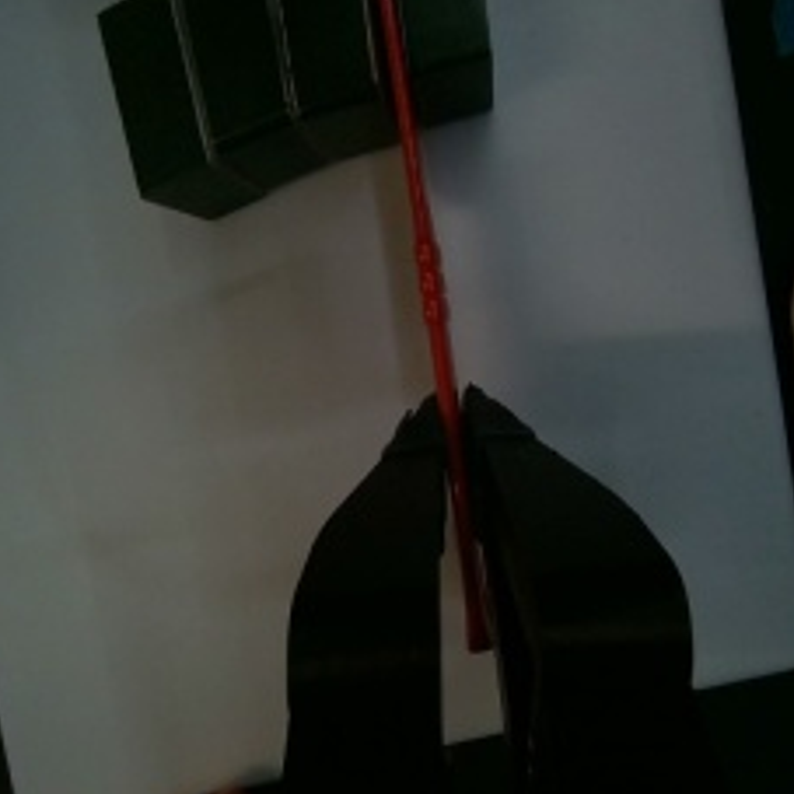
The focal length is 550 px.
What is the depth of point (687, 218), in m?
0.160
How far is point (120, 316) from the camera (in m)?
0.179
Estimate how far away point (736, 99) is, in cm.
15.8
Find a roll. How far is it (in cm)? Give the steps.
Location: (246, 71)
Opposite edges: (198, 79), (282, 55)
Span in pixels = √((282 − 198)² + (79 − 55)²) = 87 px
Real span ≈ 2.1 cm
Depth = focal length × real span / span in pixels = 550 × 2.1 / 87 = 13.3 cm
